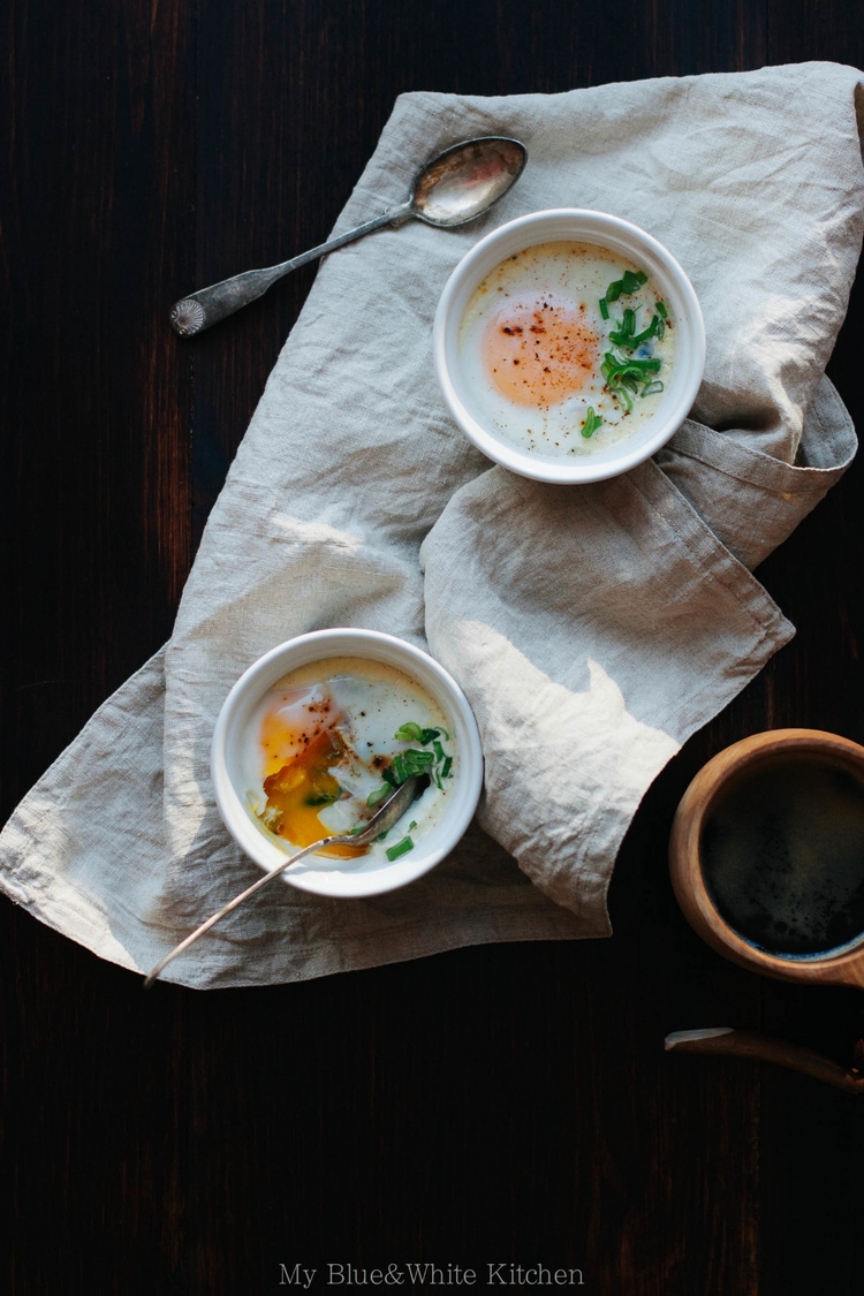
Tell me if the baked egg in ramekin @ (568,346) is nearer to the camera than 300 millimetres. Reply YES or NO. NO
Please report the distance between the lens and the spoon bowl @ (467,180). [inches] 17.8 inches.
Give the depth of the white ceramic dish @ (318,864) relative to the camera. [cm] Around 43.5 centimetres.
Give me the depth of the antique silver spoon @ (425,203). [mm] 456 millimetres, roughly.
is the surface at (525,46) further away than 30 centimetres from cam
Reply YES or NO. YES
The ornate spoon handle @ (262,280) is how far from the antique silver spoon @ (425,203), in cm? About 6.3 centimetres apart.
